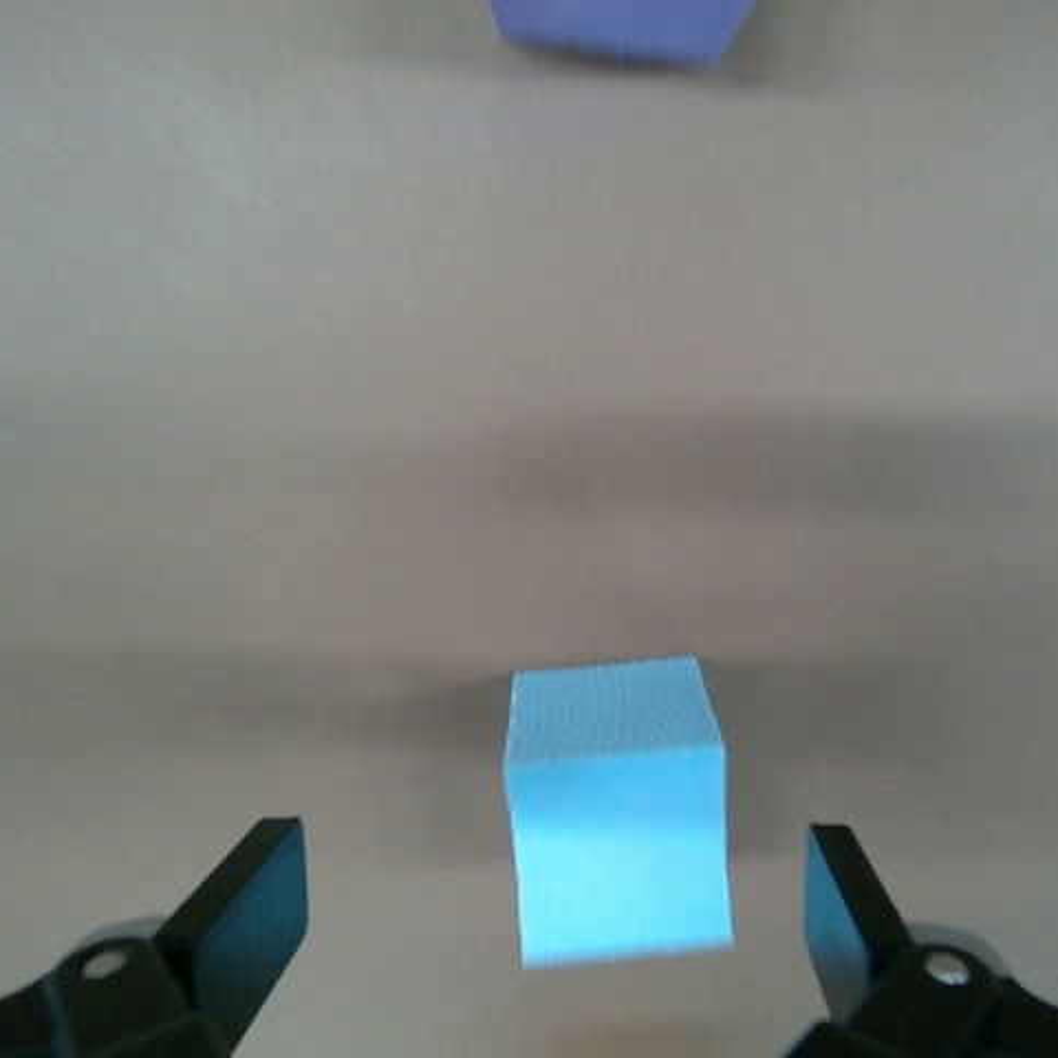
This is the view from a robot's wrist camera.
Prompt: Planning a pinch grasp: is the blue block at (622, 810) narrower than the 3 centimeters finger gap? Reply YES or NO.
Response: NO

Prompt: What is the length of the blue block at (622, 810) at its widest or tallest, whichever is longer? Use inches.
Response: Roughly 3.3 inches.

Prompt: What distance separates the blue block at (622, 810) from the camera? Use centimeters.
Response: About 22.6 centimeters from the camera.

